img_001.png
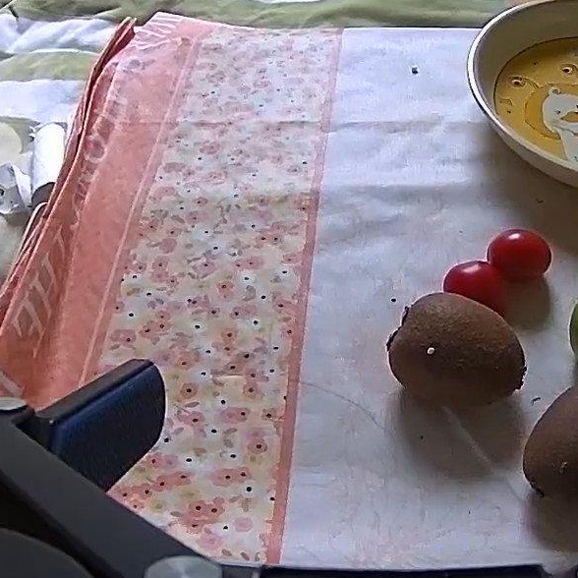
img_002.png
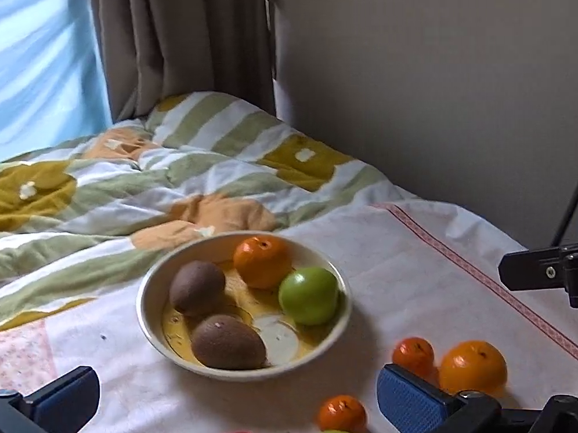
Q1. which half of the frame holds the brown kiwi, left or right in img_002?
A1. left

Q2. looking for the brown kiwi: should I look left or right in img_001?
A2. right

